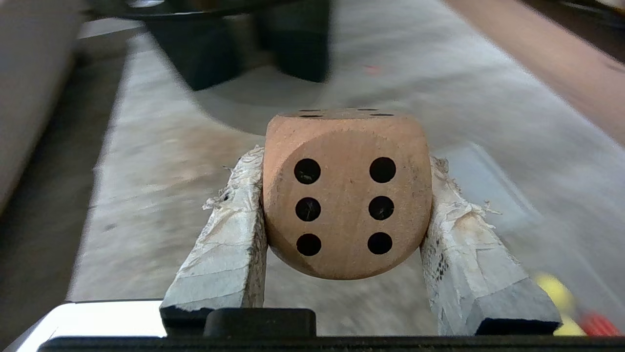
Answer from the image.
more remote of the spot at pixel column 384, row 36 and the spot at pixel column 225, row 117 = spot at pixel column 384, row 36
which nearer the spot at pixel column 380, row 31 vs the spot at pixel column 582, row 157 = spot at pixel column 582, row 157
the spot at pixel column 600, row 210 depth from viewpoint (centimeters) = 77
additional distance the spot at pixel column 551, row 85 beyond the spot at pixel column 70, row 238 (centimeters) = 20
